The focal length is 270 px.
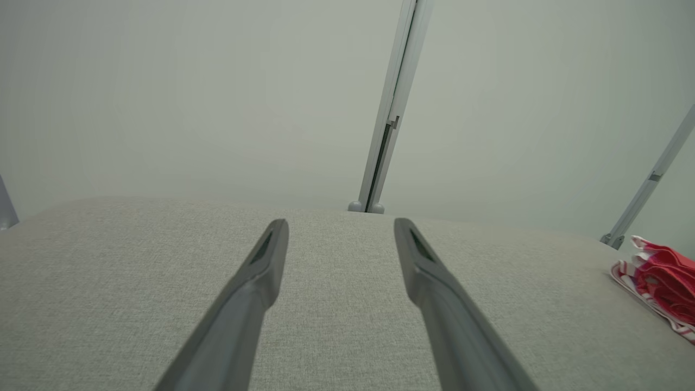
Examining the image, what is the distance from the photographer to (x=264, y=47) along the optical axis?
0.610m

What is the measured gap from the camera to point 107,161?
667 millimetres

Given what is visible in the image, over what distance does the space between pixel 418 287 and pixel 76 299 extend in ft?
0.984

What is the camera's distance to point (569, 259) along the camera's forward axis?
456mm

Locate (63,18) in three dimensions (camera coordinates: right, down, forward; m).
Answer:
(-0.601, -0.407, 0.520)

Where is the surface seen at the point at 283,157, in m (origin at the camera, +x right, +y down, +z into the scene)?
(-0.171, -0.141, 0.732)

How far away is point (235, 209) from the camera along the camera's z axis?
0.411m

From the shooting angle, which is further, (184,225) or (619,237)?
(619,237)

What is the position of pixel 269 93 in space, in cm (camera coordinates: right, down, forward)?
(-18.8, -28.7, 65.6)

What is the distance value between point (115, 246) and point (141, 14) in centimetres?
55.4

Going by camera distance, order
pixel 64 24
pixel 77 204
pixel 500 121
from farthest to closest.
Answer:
pixel 500 121, pixel 64 24, pixel 77 204

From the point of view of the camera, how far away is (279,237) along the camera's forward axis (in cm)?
9.4

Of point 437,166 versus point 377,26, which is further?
point 437,166

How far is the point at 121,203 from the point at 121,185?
1.408ft

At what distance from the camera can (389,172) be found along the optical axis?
0.801m

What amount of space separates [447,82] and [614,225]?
0.984 metres

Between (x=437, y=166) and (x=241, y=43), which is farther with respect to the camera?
(x=437, y=166)

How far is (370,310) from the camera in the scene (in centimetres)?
26.6

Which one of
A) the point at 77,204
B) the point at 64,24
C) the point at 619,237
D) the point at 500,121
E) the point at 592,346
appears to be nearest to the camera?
the point at 592,346

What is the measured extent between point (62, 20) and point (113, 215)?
1.758ft

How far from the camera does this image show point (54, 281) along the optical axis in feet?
0.774

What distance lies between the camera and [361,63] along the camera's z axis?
65.5cm

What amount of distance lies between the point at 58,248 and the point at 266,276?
0.351m
